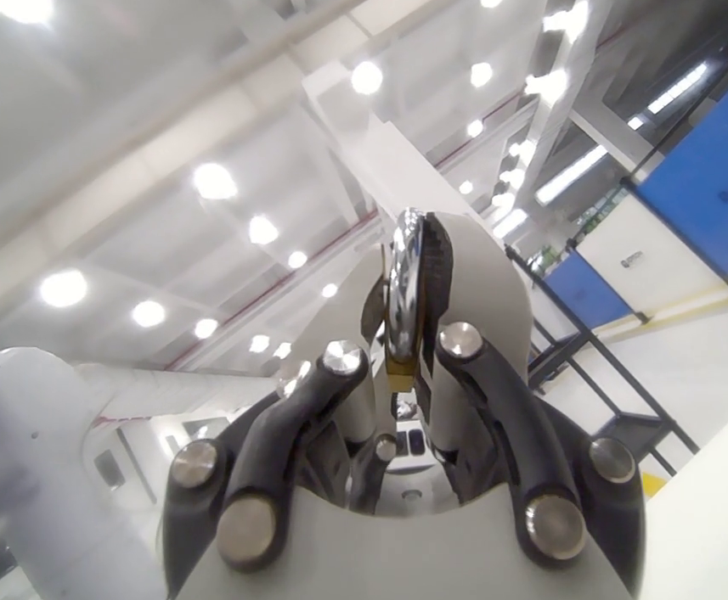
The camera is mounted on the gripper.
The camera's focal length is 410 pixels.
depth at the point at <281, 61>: 2.80m
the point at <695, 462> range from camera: 0.52m
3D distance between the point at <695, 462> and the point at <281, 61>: 3.16m
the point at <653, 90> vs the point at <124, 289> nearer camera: the point at <124, 289>
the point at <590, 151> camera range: 5.14m
